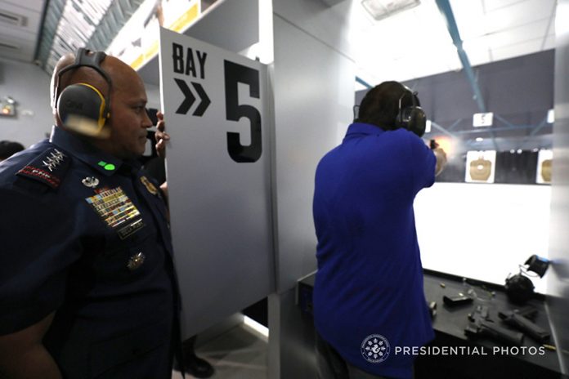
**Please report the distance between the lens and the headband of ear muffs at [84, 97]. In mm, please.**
About 629 millimeters.

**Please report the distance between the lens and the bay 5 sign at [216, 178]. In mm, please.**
About 973 millimeters.

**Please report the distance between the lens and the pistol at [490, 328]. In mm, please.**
About 940 millimeters.

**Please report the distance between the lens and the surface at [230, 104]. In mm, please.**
About 997 millimeters.

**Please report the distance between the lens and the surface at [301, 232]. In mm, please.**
About 1261 millimeters.

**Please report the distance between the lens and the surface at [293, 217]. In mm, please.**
About 1220 millimeters.

